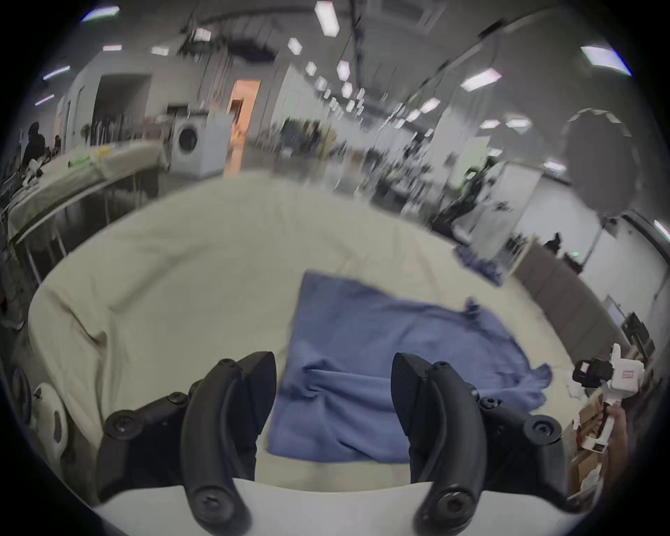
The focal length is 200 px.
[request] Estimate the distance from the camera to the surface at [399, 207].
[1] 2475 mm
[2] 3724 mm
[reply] [2] 3724 mm
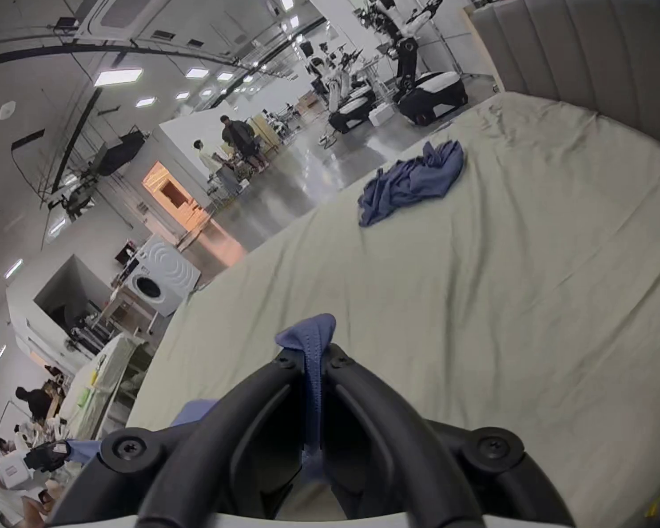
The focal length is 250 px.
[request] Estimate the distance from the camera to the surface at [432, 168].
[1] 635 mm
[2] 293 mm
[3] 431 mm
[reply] [1] 635 mm
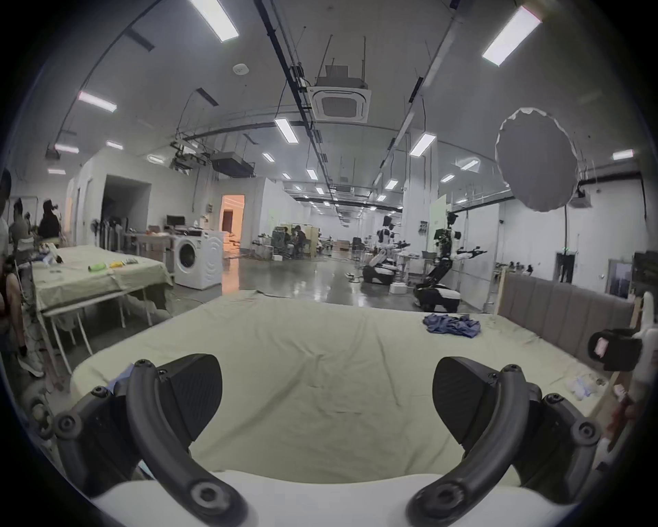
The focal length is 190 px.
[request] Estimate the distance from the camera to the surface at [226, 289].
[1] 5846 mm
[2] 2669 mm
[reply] [2] 2669 mm
